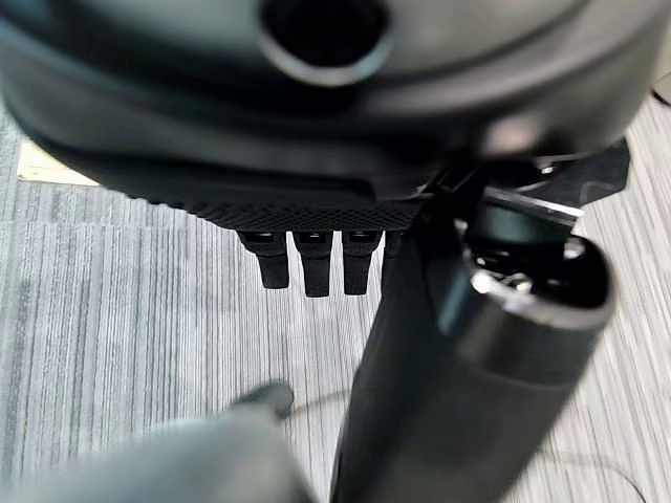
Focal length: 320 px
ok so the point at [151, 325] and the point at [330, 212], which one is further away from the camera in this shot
The point at [151, 325] is farther.
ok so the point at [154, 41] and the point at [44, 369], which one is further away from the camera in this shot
The point at [44, 369] is farther.
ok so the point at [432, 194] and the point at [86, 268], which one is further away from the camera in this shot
The point at [86, 268] is farther.
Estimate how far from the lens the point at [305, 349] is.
Roughly 58.8 centimeters from the viewpoint.
